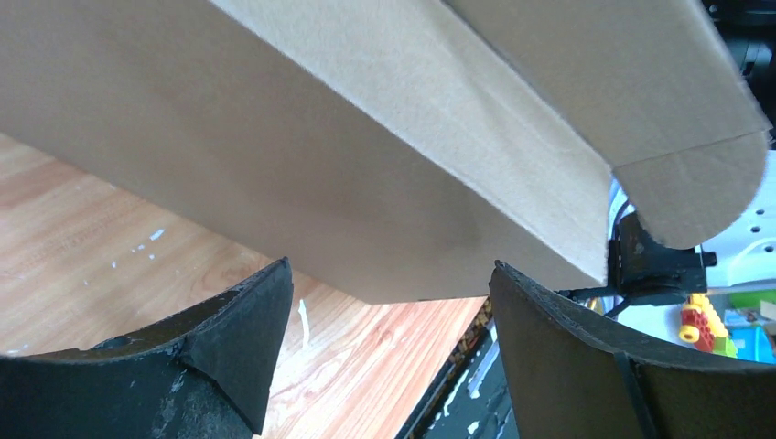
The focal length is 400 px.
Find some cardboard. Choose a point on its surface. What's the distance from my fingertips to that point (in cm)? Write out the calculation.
Where the fingertips would meet: at (391, 269), depth ≈ 14.9 cm
Cardboard: at (329, 127), depth ≈ 11.9 cm
Ahead = object depth - fingertip depth = 11.9 - 14.9 = -3.0 cm
Right of the fingertips ≈ -1.8 cm
Down from the fingertips ≈ -4.6 cm
Total distance = sqrt(ahead^2 + right^2 + down^2) = sqrt((-3.0)^2 + (-1.8)^2 + (-4.6)^2) = 5.8 cm
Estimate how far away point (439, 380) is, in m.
0.332
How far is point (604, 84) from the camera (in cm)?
14.7
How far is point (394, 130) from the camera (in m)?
0.114
